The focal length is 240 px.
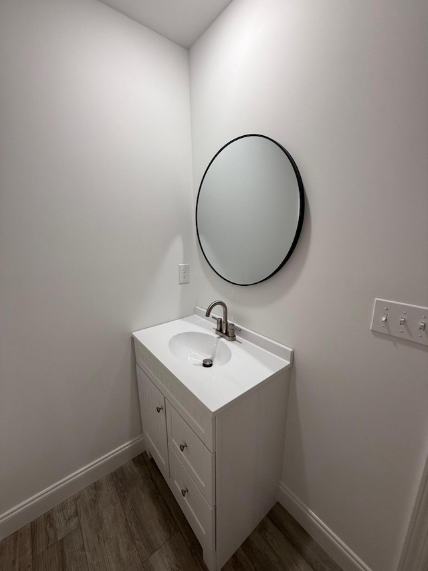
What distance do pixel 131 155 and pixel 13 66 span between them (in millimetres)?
496

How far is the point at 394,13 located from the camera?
2.18 feet

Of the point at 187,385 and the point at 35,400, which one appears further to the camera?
the point at 35,400

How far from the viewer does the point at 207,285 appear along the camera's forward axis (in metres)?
1.50

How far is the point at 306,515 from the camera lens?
1.13m

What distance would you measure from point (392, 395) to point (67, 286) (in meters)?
1.38

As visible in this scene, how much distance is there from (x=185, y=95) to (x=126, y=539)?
230 cm

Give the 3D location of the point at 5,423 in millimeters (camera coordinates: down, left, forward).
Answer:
(619, 935, 1078)

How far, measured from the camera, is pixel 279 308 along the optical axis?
43.7 inches

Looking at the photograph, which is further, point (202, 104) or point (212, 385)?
point (202, 104)

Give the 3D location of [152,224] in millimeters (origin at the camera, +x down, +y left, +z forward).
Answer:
(-344, 346, 1358)

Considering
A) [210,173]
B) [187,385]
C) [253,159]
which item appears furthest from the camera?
[210,173]

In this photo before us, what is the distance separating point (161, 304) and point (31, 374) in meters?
0.70

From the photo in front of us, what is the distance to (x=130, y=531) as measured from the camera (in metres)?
1.14

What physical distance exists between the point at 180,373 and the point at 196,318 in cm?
61

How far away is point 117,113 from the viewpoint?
1166mm

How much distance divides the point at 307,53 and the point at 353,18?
154 mm

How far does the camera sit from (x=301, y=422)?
1.10 metres

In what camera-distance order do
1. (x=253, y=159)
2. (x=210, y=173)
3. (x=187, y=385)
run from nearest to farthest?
(x=187, y=385) → (x=253, y=159) → (x=210, y=173)

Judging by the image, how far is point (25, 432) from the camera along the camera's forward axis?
113 cm

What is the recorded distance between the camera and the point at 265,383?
3.23ft

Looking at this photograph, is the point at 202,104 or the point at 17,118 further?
the point at 202,104

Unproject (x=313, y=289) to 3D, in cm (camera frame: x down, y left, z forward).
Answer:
(2, -40, 97)
